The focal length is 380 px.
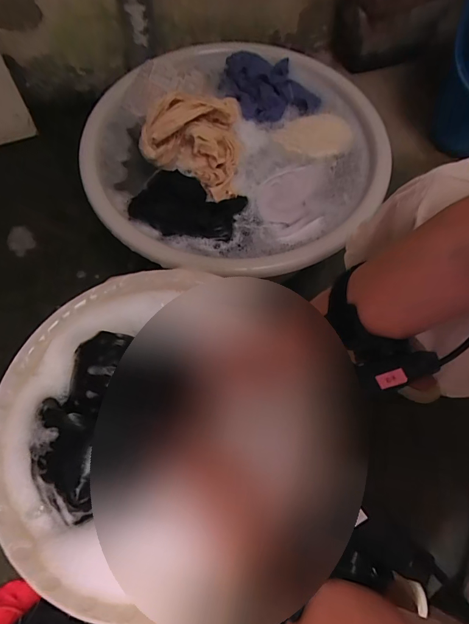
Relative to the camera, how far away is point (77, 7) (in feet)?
2.491

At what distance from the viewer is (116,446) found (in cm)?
37.8

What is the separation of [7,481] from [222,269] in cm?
34.6

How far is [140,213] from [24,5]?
53.6 centimetres

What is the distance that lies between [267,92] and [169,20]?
0.423 meters

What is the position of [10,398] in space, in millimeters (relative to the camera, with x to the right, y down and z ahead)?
(-242, 93, 409)

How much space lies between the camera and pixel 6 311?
751 mm

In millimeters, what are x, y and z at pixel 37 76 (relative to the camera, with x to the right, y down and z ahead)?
(-432, -516, 830)

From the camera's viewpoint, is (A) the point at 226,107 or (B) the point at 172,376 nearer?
(B) the point at 172,376

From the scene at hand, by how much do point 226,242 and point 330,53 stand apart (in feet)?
2.867

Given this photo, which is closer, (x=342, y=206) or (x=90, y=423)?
(x=90, y=423)

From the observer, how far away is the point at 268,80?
0.678 meters

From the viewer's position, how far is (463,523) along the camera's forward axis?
0.580 m

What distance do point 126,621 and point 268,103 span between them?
0.721 meters

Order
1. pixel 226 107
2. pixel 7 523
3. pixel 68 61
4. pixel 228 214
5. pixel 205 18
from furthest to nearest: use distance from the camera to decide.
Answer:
pixel 205 18, pixel 68 61, pixel 226 107, pixel 228 214, pixel 7 523

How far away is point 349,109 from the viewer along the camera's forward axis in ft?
2.190

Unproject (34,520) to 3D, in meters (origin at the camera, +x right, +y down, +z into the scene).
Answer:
(-0.196, 0.205, 0.372)

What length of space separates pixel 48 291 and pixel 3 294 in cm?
9.1

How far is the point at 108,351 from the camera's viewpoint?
1.317 ft

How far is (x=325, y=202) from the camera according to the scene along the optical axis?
602 mm

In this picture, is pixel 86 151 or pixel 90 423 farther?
pixel 86 151

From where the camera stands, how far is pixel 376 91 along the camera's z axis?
1199 mm

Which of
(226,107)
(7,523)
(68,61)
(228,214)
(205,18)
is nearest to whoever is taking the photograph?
(7,523)
